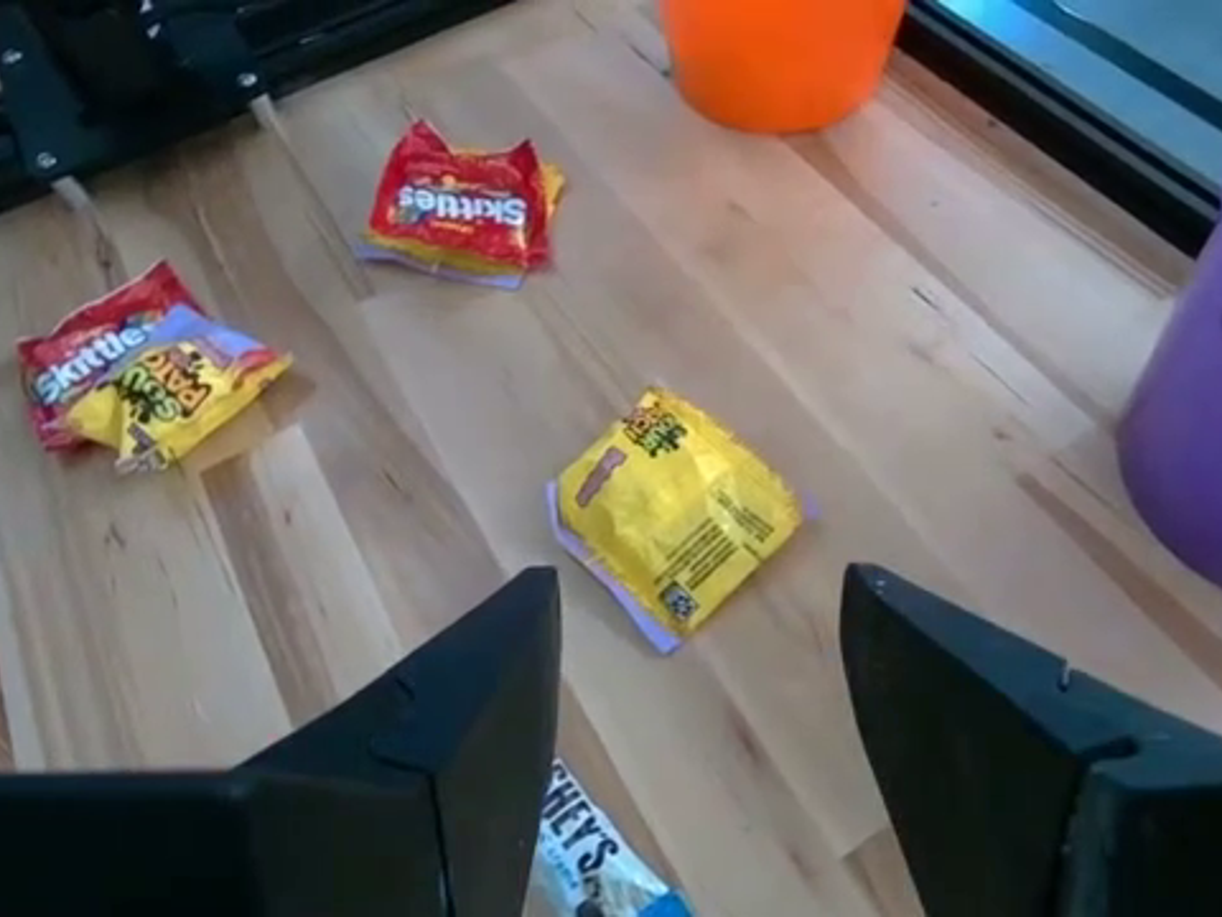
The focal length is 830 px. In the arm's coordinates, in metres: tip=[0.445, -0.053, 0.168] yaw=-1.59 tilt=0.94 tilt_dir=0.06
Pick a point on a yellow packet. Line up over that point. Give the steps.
Yellow packet: pixel (675, 513)
Where the gripper would land: (730, 827)
Gap right in the picture: about -0.013 m
Gap up in the picture: about 0.100 m
Picture right, in the arm's axes = (cos(yaw), sin(yaw)) = (cos(-1.59), sin(-1.59)) = (-0.019, -1.000)
Picture up, in the arm's axes = (-sin(yaw), cos(yaw)) = (1.000, -0.019)
Move = gap right * picture right + gap up * picture up = -0.013 * (-0.019, -1.000) + 0.100 * (1.000, -0.019) = (0.100, 0.011) m
Goal = tip + move = (0.445, -0.053) + (0.100, 0.011) = (0.545, -0.042) m
Length of the move = sqrt(0.100^2 + 0.011^2) = 0.101 m
Lined up before moving (within 0.02 m)? 0.101 >= 0.02, so no
